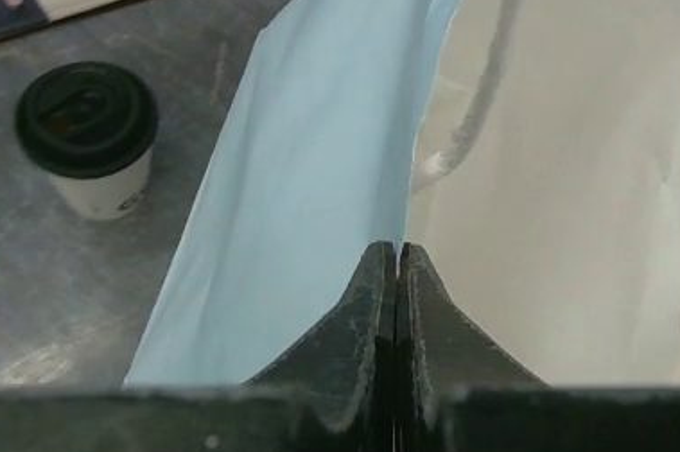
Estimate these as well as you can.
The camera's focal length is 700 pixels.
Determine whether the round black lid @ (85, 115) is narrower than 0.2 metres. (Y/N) Y.
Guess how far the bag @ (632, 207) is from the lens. About 0.310 metres.
